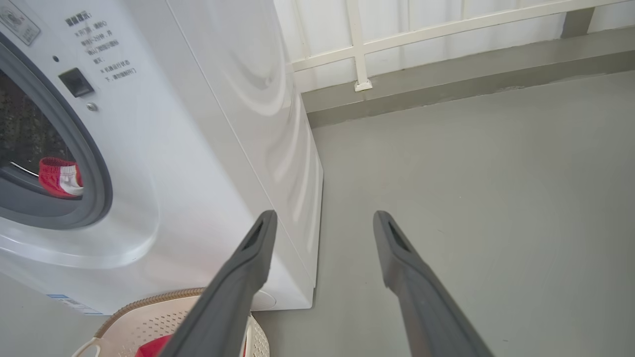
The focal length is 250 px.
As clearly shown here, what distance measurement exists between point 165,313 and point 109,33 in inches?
17.28

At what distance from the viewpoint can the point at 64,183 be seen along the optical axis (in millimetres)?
366

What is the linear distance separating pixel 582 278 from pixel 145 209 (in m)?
0.67

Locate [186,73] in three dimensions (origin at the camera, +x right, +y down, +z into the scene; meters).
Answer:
(-0.110, -0.088, 0.203)

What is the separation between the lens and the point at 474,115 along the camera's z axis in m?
0.80

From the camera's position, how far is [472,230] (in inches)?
19.74

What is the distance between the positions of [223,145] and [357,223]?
0.43 meters

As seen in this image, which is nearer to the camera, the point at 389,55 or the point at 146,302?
the point at 146,302

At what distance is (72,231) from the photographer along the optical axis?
14.01 inches

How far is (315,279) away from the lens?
1.622ft

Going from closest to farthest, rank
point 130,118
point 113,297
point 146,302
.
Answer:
point 130,118
point 146,302
point 113,297

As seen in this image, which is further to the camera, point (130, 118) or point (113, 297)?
point (113, 297)

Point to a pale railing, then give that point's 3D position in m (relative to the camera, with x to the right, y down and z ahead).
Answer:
[357,45], at (0.152, -0.497, 0.912)

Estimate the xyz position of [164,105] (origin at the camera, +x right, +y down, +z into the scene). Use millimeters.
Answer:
(-123, -58, 194)

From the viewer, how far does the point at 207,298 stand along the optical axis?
6.7cm

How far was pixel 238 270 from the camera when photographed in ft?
0.25

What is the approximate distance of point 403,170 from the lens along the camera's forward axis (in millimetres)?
696

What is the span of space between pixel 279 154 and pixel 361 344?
1.119 feet
